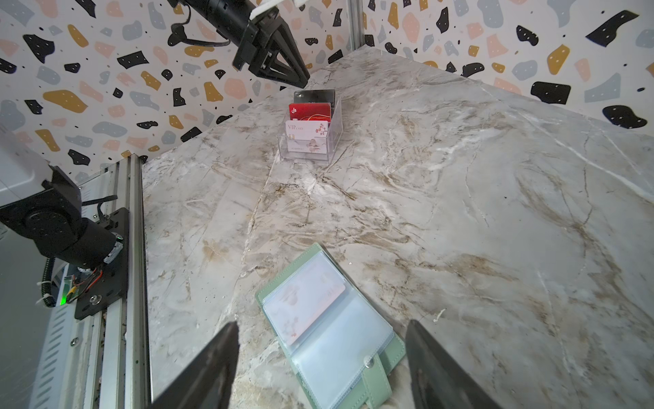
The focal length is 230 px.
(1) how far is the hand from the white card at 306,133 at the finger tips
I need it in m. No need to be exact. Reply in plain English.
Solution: The gap between the jaw tips and the white card at 306,133 is about 0.37 metres.
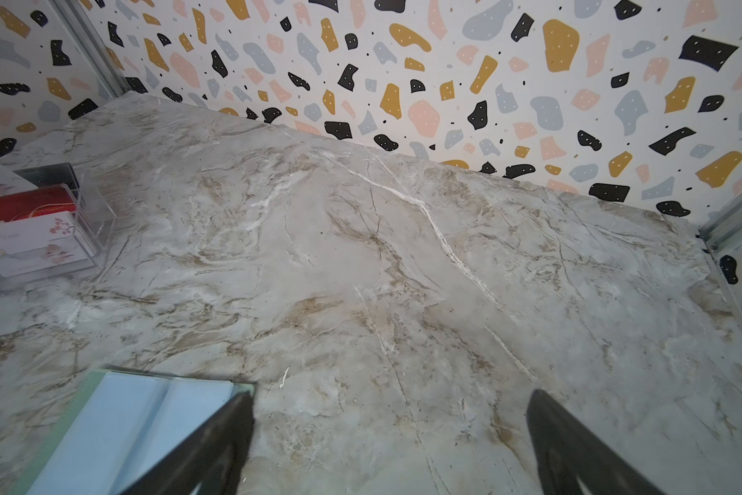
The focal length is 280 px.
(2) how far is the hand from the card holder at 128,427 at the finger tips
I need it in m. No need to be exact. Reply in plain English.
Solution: The gap between the jaw tips and the card holder at 128,427 is about 0.29 metres.
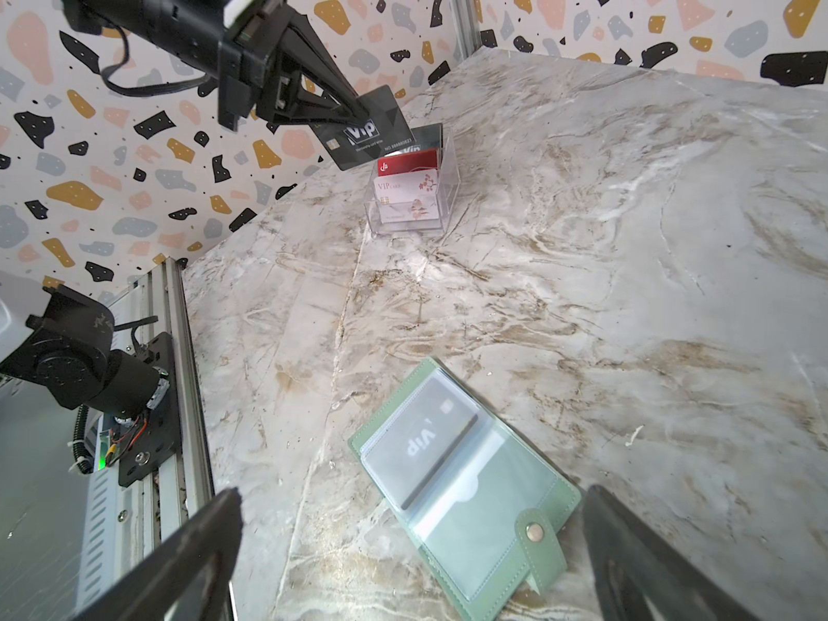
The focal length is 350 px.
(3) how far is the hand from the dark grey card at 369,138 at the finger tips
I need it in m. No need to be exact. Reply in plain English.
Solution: The gap between the jaw tips and the dark grey card at 369,138 is about 0.29 metres.
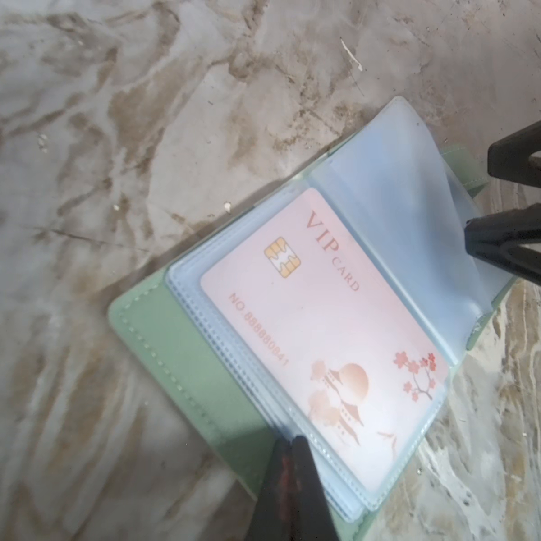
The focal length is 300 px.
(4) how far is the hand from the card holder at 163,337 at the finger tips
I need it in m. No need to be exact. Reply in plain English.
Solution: The gap between the jaw tips and the card holder at 163,337 is about 0.05 metres.
